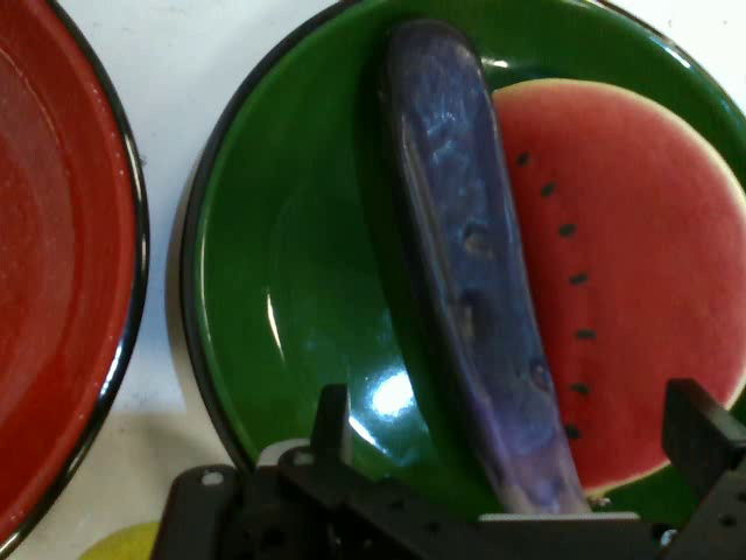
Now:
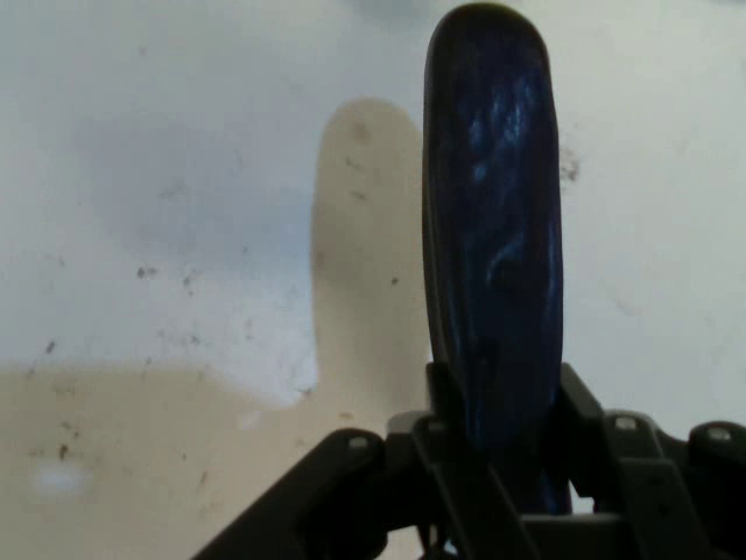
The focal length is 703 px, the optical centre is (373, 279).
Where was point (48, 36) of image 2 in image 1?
out of view
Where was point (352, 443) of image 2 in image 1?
on the gripper
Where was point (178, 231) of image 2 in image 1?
out of view
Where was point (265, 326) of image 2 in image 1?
out of view
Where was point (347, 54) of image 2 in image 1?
out of view
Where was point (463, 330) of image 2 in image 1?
moved
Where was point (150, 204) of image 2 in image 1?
out of view
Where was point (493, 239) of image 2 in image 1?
moved
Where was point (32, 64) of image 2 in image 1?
out of view
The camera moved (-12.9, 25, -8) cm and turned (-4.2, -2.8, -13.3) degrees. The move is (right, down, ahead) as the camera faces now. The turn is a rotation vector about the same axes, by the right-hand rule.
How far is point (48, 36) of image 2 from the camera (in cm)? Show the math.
Same point in image 1: out of view, so can't triangulate
Estimated depth ≈ 27.0 cm
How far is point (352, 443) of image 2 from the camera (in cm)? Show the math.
Same point in image 1: it moves with the camera, so can't triangulate
Estimated depth ≈ 13.3 cm
